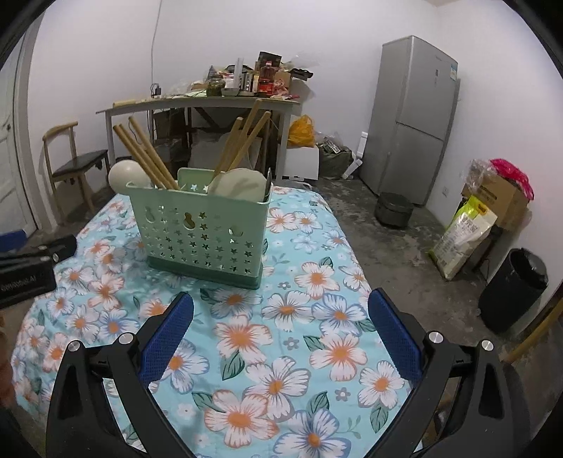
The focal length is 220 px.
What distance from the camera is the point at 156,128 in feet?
5.07

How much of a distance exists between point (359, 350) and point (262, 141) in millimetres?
1663

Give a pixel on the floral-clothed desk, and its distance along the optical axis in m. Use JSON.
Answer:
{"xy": [281, 317], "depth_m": 0.262}

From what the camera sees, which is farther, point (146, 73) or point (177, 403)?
point (146, 73)

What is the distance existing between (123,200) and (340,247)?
52.5 cm

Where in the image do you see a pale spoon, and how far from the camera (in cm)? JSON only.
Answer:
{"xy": [125, 175], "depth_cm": 22.9}

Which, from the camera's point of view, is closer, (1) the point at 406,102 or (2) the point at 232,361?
(2) the point at 232,361

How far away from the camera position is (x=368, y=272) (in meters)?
1.08

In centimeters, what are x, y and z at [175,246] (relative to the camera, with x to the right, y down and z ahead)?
(-14.0, 1.9, 27.0)

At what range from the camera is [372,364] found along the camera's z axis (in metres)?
0.21

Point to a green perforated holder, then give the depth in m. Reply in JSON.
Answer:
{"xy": [202, 229], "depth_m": 0.247}

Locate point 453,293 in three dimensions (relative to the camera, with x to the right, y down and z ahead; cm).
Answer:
(105.8, 36.6, 96.3)

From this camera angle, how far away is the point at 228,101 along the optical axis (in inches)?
34.57

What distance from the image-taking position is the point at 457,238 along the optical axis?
99.6 centimetres

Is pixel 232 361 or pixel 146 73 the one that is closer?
pixel 232 361

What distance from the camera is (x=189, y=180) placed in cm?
27.4

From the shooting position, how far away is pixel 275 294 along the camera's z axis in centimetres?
29.2

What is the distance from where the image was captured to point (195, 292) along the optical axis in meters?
0.27

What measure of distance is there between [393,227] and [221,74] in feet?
6.29

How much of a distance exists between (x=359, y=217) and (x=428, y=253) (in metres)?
0.59

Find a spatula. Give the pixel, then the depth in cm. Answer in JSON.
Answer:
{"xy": [239, 183], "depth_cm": 20.5}
